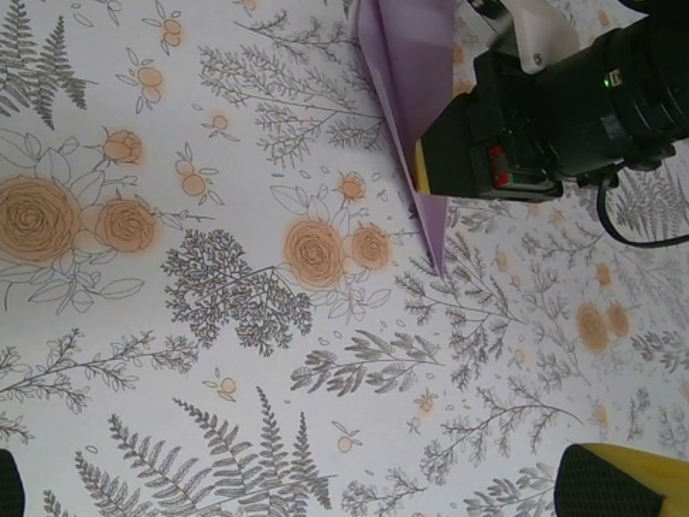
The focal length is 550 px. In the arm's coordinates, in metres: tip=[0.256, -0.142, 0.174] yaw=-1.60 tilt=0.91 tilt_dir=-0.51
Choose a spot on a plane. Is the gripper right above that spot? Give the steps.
Plane: at (410, 64)
Where the gripper would land: (85, 463)
Gap right in the picture ≈ 0.189 m
Gap up in the picture ≈ 0.257 m
Picture right, in the arm's axes = (cos(yaw), sin(yaw)) = (cos(-1.60), sin(-1.60)) = (-0.029, -1.000)
Picture up, in the arm's axes = (-sin(yaw), cos(yaw)) = (1.000, -0.029)
Move = gap right × picture right + gap up × picture up = 0.189 × (-0.029, -1.000) + 0.257 × (1.000, -0.029) = (0.252, -0.196) m
Goal = tip + move = (0.256, -0.142) + (0.252, -0.196) = (0.508, -0.338) m
Distance to move = √(0.252² + (-0.196)²) = 0.319 m
Lined up (within 0.02 m)? 0.319 ≥ 0.02, so no
